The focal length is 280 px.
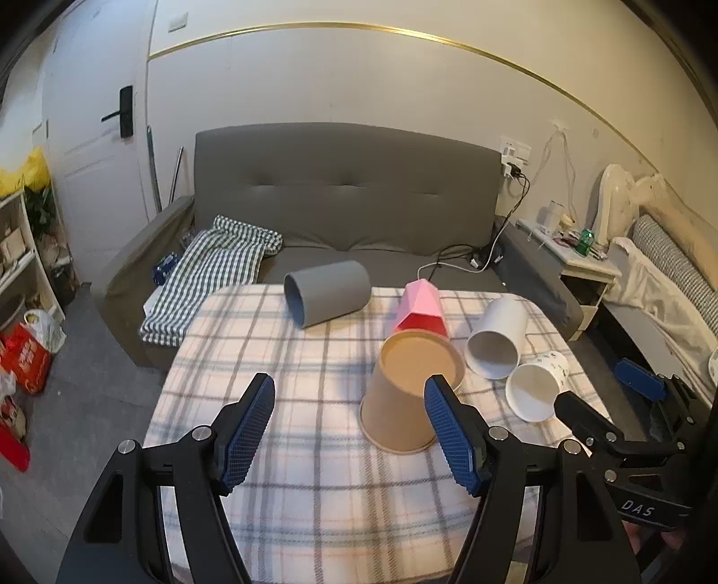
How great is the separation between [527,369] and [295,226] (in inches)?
34.12

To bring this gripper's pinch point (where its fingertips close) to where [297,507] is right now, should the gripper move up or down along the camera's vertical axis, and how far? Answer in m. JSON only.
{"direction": "down", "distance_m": 0.131}

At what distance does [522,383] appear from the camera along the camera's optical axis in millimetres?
276

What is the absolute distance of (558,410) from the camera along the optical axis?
0.121 metres

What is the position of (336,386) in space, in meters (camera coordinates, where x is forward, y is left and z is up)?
(0.290, 0.014, -0.085)

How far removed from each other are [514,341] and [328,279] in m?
0.233

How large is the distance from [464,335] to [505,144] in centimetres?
100.4

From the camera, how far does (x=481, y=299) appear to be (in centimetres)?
44.6

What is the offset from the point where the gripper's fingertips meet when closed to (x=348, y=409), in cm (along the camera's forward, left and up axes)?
(13.8, 0.1, -6.8)

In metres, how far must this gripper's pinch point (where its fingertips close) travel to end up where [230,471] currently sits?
0.076

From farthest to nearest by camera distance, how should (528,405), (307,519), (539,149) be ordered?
(539,149) > (528,405) > (307,519)

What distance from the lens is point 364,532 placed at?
16.9cm

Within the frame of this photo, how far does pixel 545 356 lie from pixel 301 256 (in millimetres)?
798

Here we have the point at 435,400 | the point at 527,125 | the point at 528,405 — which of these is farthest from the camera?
the point at 527,125

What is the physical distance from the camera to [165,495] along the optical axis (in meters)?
0.162

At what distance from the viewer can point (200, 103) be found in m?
0.730

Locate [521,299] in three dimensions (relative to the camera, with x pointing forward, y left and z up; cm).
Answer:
(45.9, -33.0, 1.5)

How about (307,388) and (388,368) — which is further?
(307,388)

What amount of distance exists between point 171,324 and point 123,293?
0.650ft

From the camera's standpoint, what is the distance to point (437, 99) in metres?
0.781

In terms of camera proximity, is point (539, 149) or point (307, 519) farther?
point (539, 149)

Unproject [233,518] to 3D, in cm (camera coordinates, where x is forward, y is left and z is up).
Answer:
(16.4, 9.6, -17.4)

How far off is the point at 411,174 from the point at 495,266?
0.474 meters

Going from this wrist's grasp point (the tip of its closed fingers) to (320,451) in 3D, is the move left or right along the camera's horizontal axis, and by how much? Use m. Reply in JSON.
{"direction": "left", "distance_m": 0.026}

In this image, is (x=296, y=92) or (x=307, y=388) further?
(x=296, y=92)

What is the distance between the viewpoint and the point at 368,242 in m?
0.980

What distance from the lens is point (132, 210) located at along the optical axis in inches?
37.97
